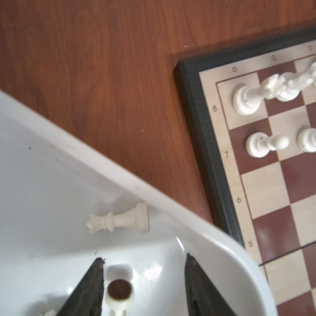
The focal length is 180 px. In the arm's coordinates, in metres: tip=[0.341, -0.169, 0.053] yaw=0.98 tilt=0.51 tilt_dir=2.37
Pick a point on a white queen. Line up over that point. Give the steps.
White queen: pixel (118, 221)
Where the gripper would land: (138, 240)
Error right in the picture ~ -0.014 m
Error up in the picture ~ 0.017 m
Picture right, in the arm's axes = (cos(yaw), sin(yaw)) = (cos(0.98), sin(0.98)) = (0.557, 0.830)
Picture up, in the arm's axes = (-sin(yaw), cos(yaw)) = (-0.830, 0.557)
Move = error right * picture right + error up * picture up = -0.014 * (0.557, 0.830) + 0.017 * (-0.830, 0.557) = (-0.022, -0.002) m
New position = tip + move = (0.341, -0.169) + (-0.022, -0.002) = (0.319, -0.171) m
Length of the move = sqrt((-0.022)**2 + (-0.002)**2) = 0.022 m
Lined up before the move (within 0.02 m)? 0.022 >= 0.02, so no
